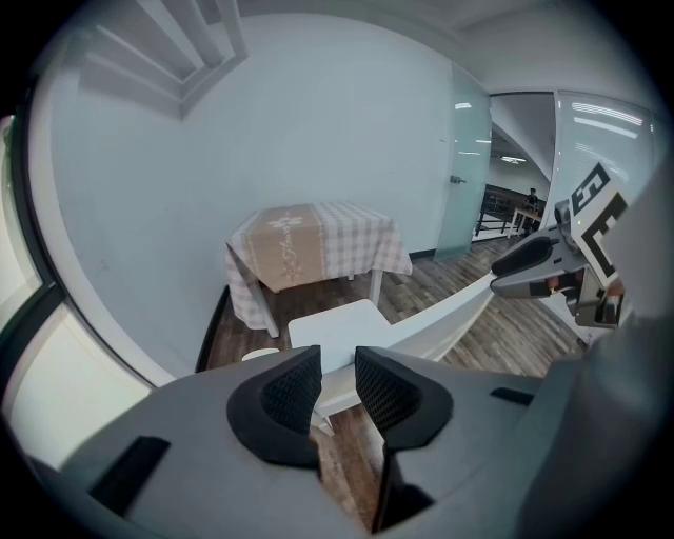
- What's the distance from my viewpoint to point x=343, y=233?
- The distance from the camera to point x=343, y=233 is 28.2 inches.
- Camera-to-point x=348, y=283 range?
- The distance from the camera to point x=348, y=283 is 59.8 inches.
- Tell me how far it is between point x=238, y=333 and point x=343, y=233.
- The estimated distance from point x=343, y=233 to point x=238, y=333 is 41.3 inches.
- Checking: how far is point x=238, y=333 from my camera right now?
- Along the camera's viewing axis, point x=238, y=333 is 40.3 inches out.
